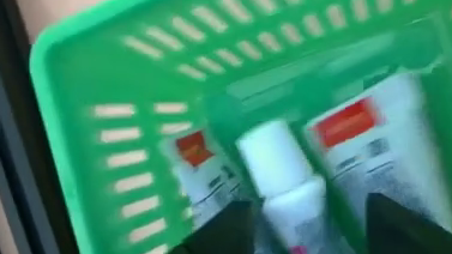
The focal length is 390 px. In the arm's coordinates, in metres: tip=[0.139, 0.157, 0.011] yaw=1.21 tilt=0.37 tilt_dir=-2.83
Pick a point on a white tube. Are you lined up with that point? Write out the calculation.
White tube: pixel (293, 201)
Where the gripper would land: (311, 202)
Offset right in the image: about -0.005 m
Offset up in the image: about 0.000 m
Image right, in the arm's axes = (cos(yaw), sin(yaw)) = (cos(1.21), sin(1.21)) = (0.353, 0.936)
Image up, in the arm's axes = (-sin(yaw), cos(yaw)) = (-0.936, 0.353)
Move = offset right * image right + offset up * image up = -0.005 * (0.353, 0.936) + 0.000 * (-0.936, 0.353) = (-0.002, -0.005) m
Goal = tip + move = (0.139, 0.157) + (-0.002, -0.005) = (0.137, 0.152) m
Distance to move = sqrt((-0.002)^2 + (-0.005)^2) = 0.005 m
Lined up (within 0.02 m)? 0.005 < 0.02, so yes
